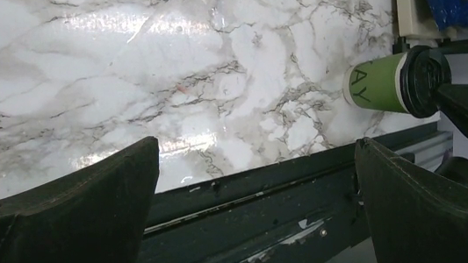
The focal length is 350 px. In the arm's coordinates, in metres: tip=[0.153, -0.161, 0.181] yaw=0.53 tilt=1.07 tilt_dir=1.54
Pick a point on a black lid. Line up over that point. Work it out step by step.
Black lid: at (426, 70)
Going straight down, the gripper lands at: (112, 119)
Error right in the image ≈ 0.331 m
Error up in the image ≈ 0.046 m
Image right, in the arm's axes = (cos(yaw), sin(yaw)) = (cos(0.53), sin(0.53)) = (0.863, 0.506)
Image up, in the arm's axes = (-sin(yaw), cos(yaw)) = (-0.506, 0.863)
Move = error right × image right + error up × image up = 0.331 × (0.863, 0.506) + 0.046 × (-0.506, 0.863) = (0.262, 0.207) m
Target = tip + move = (0.153, -0.161) + (0.262, 0.207) = (0.415, 0.046) m
Distance to move = √(0.262² + 0.207²) = 0.334 m
Lined up already (within 0.02 m)? 0.334 ≥ 0.02, so no
